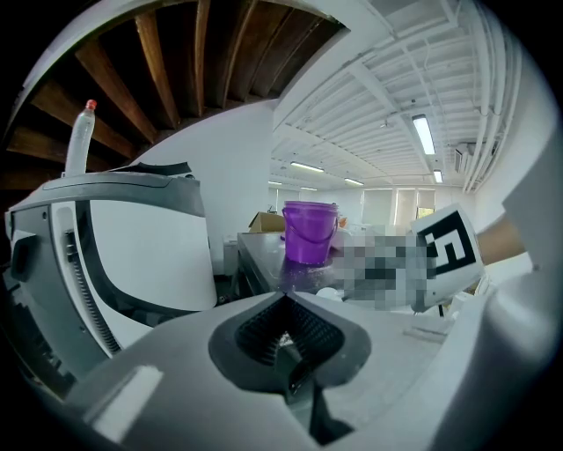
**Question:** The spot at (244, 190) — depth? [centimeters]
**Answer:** ~150.4 centimeters

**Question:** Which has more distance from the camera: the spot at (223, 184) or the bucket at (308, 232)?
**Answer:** the spot at (223, 184)

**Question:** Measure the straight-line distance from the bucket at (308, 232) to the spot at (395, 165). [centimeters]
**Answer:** ~436.9 centimeters

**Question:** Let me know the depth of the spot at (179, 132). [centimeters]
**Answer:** ~98.7 centimeters

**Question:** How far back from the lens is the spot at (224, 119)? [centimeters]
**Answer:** ~117.8 centimeters

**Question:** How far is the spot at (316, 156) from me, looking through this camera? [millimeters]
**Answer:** ~3382 millimeters

